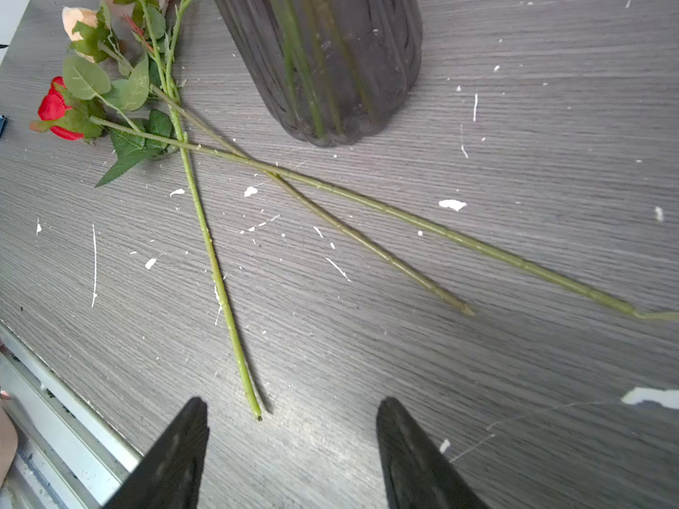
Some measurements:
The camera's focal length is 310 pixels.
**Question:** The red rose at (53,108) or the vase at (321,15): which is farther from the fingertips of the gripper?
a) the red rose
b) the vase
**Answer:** a

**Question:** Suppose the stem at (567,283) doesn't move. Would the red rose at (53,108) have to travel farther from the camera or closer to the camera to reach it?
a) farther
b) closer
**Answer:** b

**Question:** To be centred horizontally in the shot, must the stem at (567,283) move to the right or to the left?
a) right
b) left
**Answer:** b

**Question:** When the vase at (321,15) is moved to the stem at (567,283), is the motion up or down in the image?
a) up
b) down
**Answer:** b

